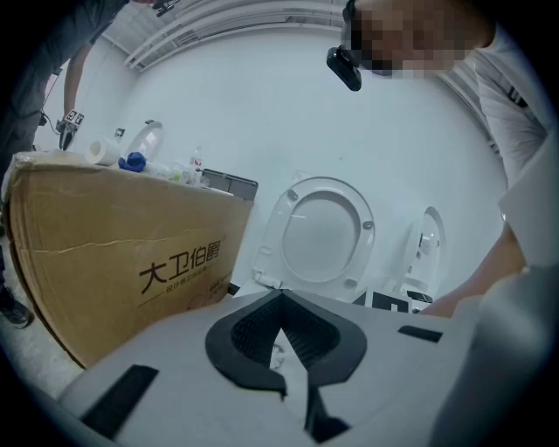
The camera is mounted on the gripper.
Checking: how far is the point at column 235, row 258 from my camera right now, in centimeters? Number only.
75.4

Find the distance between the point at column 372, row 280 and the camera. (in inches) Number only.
27.0

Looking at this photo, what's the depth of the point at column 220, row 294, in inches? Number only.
27.5

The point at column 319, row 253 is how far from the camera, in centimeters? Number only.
41.1

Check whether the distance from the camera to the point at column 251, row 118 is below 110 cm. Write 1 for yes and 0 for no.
1

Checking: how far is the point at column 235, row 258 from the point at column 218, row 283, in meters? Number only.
0.174

